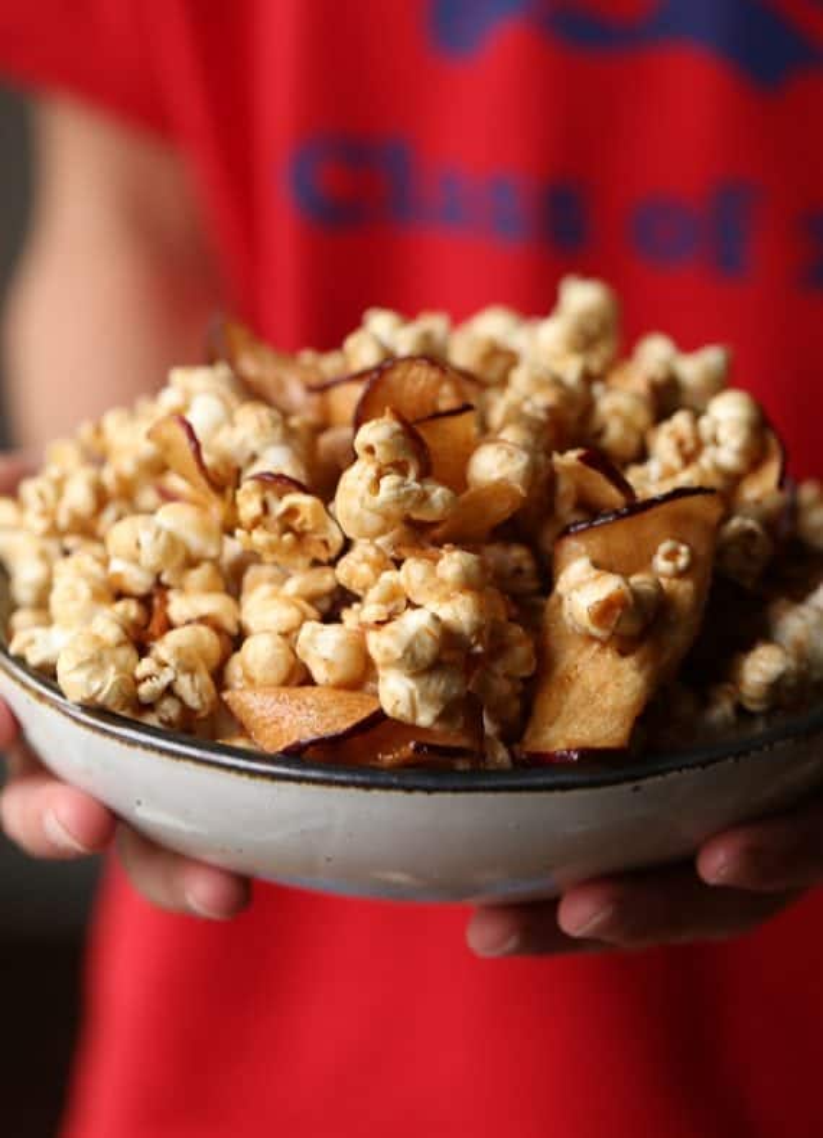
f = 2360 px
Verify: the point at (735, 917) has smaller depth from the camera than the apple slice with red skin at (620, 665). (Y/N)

N

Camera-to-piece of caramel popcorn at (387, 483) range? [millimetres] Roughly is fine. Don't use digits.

five hundred forty-three millimetres

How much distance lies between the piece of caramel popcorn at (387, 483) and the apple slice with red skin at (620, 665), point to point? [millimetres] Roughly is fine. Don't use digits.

sixty-eight millimetres

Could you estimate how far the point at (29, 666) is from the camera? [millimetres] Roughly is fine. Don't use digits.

five hundred seventy-six millimetres

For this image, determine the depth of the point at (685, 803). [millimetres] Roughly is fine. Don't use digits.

five hundred fifty-two millimetres

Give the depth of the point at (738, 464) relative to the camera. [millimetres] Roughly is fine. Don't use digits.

six hundred thirteen millimetres

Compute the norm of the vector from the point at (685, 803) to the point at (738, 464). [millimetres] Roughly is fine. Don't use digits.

one hundred four millimetres

